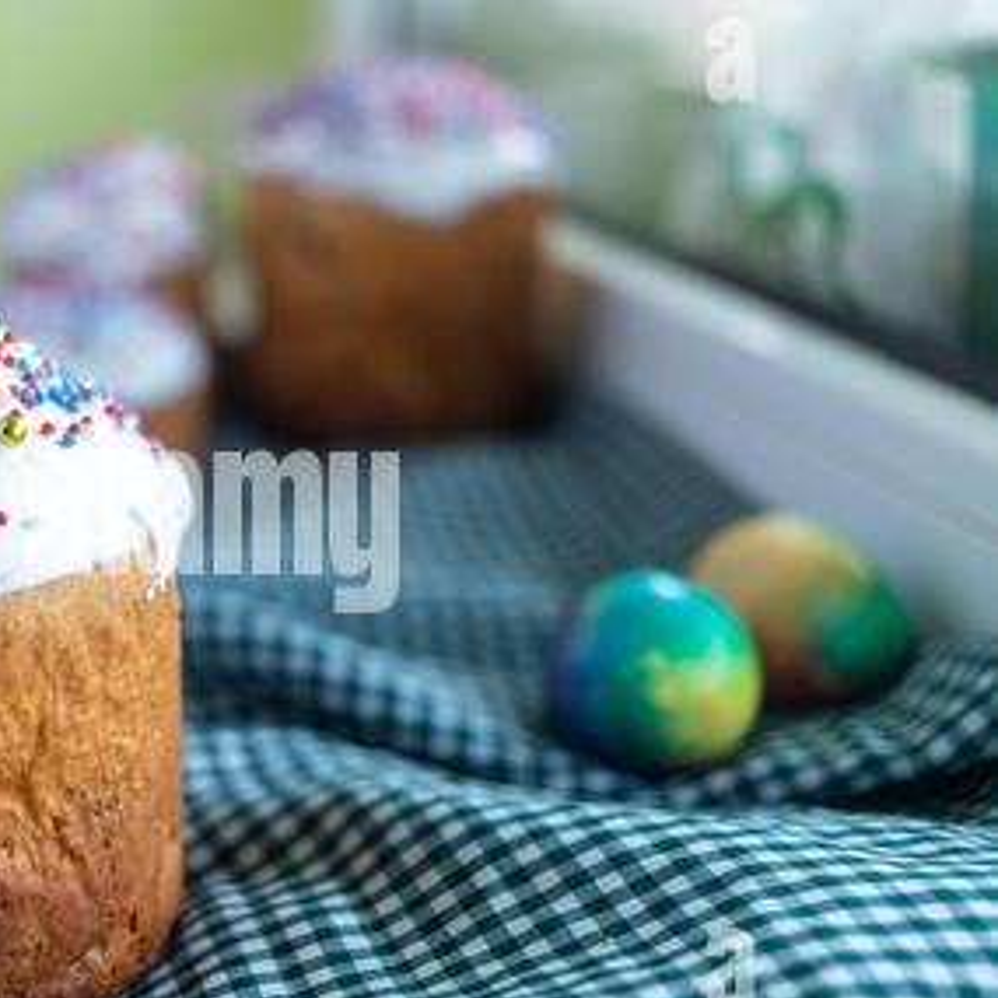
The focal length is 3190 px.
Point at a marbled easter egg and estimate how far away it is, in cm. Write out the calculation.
Location: (810, 607)
Edge pixels: (723, 530), (891, 681)
Apparent size = √((891 - 723)² + (681 - 530)²) = 226 px
True size ≈ 5.3 cm
Distance from the camera = focal length · true size / apparent size = 3190 · 5.3 / 226 = 74.8 cm
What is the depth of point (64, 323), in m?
0.953
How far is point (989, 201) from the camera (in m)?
0.792
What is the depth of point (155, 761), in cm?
61.4
